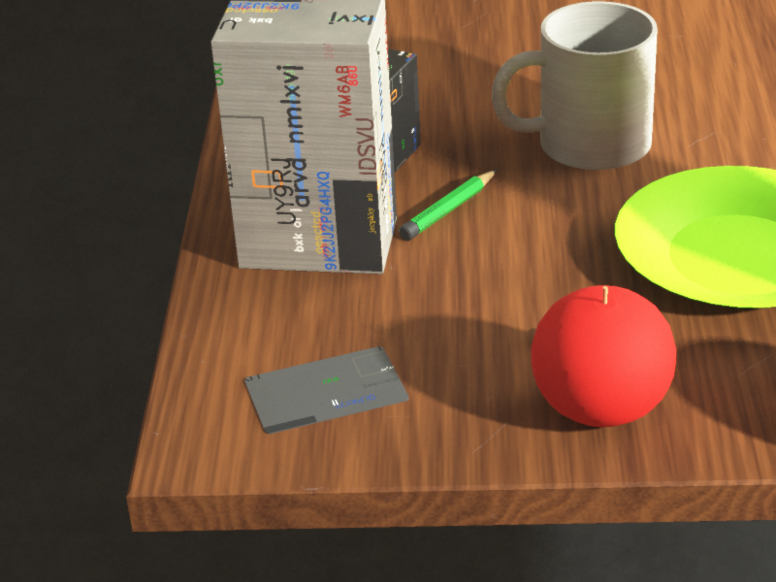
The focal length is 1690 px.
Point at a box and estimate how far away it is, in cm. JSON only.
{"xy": [307, 133], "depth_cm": 102.4}
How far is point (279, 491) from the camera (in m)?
0.920
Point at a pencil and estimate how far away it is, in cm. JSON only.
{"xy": [444, 206], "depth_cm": 112.4}
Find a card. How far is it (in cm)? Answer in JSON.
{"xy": [325, 390], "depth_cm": 98.6}
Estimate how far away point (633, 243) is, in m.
1.065
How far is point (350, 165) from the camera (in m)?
1.033
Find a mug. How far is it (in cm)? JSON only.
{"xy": [590, 86], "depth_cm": 113.1}
